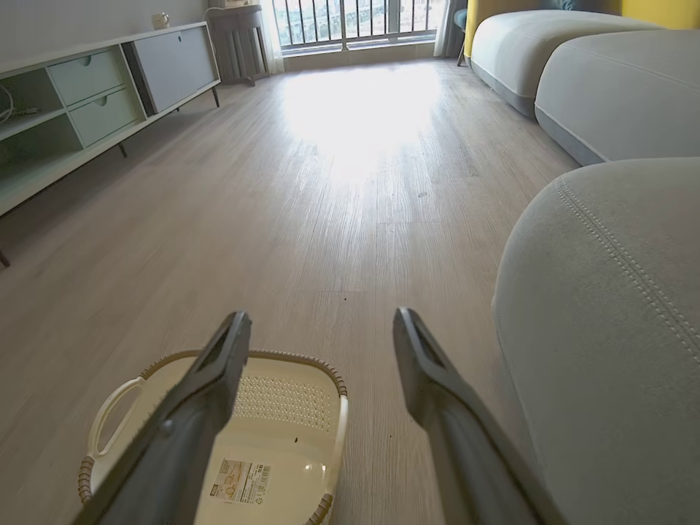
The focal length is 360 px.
1. What distance is pixel (17, 152) from the camera at?
1.30 m
2. What distance is pixel (4, 287) from the camera at?
0.95 m
3. What distance is pixel (188, 112) from the camera at?
2.46 m
